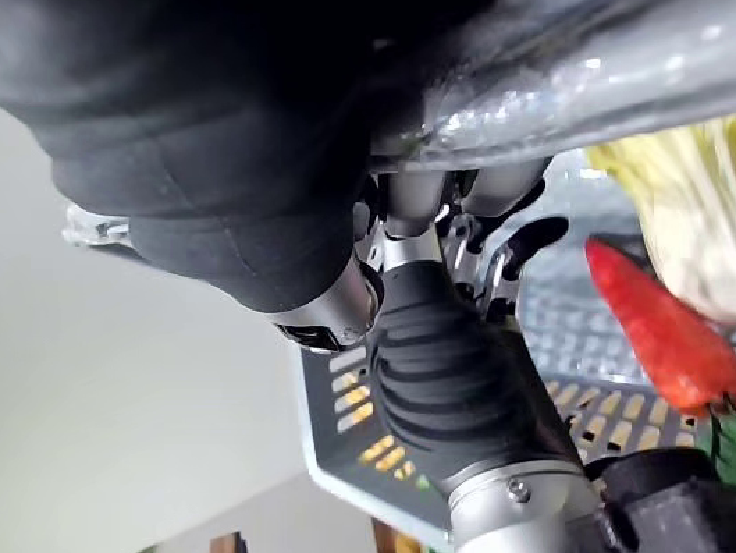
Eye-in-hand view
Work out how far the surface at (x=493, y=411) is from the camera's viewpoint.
18.3 centimeters
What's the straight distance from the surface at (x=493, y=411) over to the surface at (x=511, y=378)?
1.8 centimeters
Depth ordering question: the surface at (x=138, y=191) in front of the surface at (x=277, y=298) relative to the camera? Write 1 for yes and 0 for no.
1
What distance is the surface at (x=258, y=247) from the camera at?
7.1 centimeters
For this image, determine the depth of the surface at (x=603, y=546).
13.8 centimeters
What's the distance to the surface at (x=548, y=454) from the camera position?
18.0 centimeters
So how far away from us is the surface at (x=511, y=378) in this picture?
19.1 centimeters
